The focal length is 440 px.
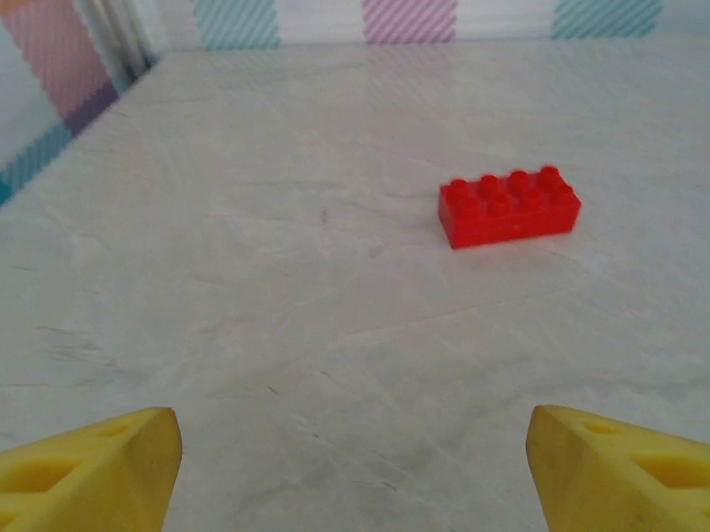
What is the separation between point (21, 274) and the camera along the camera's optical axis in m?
0.242

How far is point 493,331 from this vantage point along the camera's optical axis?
188 mm

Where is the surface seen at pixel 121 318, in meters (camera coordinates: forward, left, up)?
(0.213, 0.112, -0.025)

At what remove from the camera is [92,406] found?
0.181m

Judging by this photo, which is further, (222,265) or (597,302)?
(222,265)

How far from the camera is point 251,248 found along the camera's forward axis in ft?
0.784

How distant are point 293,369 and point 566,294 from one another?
5.03 inches

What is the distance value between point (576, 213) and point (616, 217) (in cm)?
3.2

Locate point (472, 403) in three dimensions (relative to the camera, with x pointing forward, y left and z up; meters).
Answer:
(0.167, -0.047, -0.053)

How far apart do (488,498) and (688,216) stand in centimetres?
18.5

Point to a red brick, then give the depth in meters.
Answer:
(508, 206), 0.214 meters

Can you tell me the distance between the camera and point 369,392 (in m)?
0.174

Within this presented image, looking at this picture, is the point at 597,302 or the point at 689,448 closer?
the point at 689,448

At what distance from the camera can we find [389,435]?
162 millimetres

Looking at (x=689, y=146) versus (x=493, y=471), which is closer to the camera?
(x=493, y=471)

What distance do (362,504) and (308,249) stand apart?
0.128 metres

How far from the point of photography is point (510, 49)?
0.388 meters

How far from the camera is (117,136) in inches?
13.54
